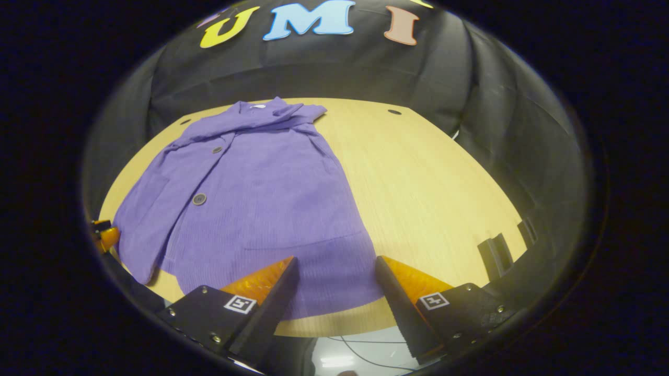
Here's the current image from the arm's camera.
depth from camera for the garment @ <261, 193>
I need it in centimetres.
19.7 cm
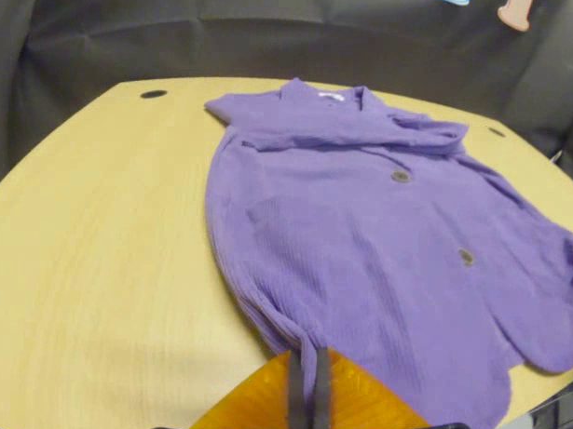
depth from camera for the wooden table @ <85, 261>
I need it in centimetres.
22.3 cm
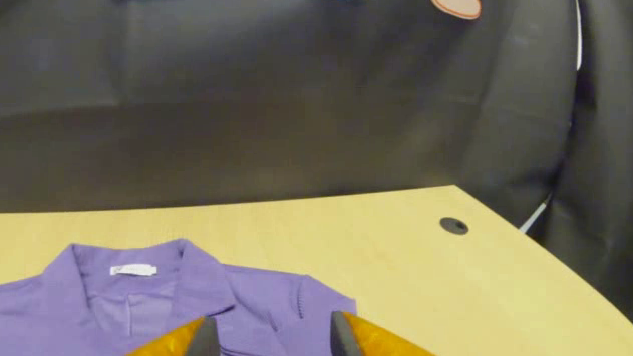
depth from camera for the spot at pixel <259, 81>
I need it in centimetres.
44.4 cm
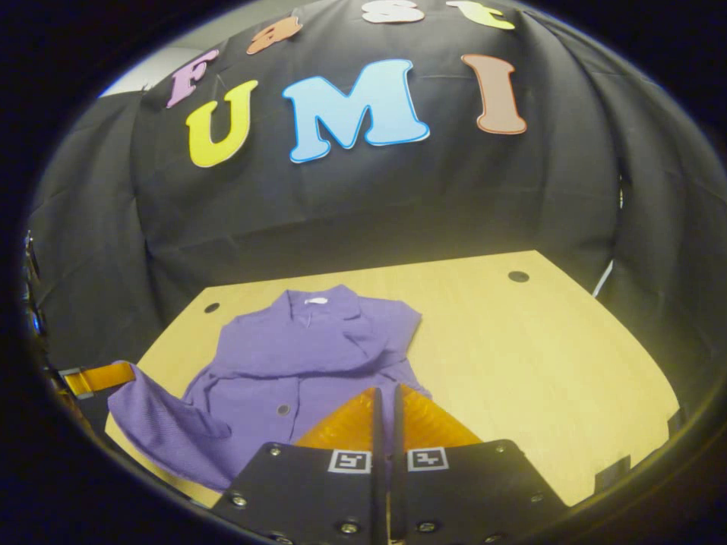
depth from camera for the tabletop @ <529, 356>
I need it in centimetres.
28.9 cm
